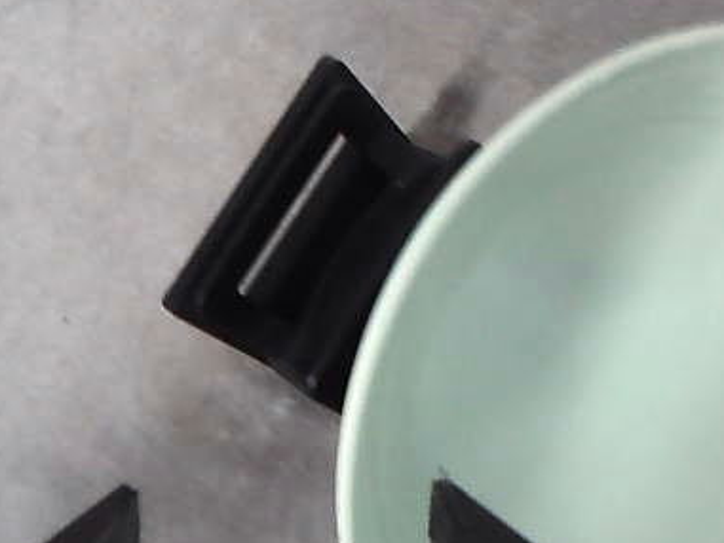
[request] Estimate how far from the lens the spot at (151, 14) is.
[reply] Approx. 0.51m.
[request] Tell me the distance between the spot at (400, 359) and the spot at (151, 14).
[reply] Approx. 0.38m.
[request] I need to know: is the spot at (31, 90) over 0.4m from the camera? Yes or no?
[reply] Yes.
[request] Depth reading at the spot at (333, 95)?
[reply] Approx. 0.32m.
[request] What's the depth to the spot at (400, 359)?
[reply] Approx. 0.20m.
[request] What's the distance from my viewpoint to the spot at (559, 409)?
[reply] Approx. 0.23m.
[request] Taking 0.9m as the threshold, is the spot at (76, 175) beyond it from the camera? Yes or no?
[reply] No.
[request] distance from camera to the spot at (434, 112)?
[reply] Approx. 0.40m.
